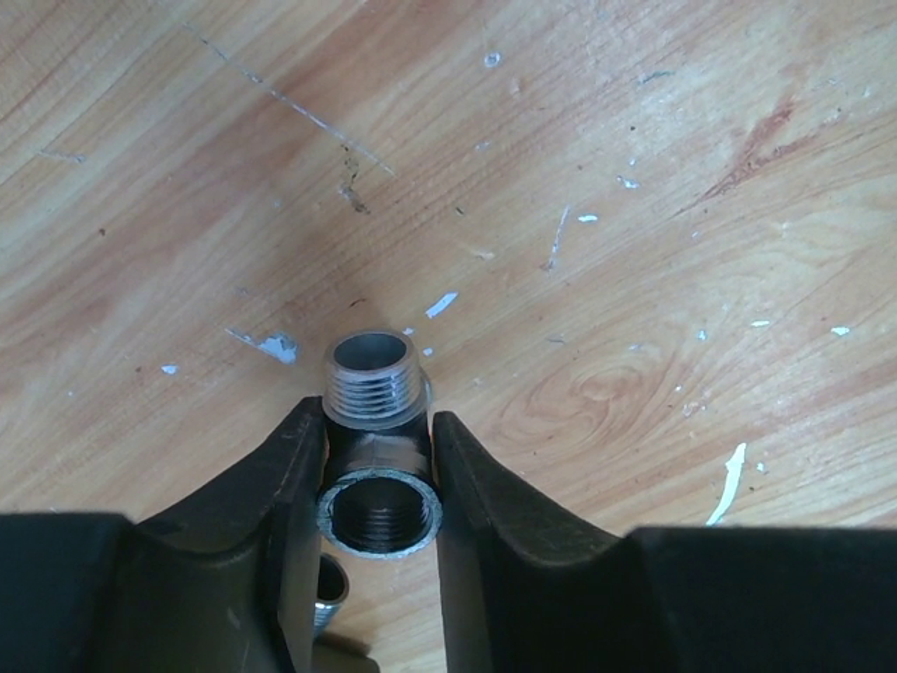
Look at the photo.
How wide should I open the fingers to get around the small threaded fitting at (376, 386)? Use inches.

~0.8 inches

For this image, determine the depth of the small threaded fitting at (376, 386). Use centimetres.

~12.1 centimetres

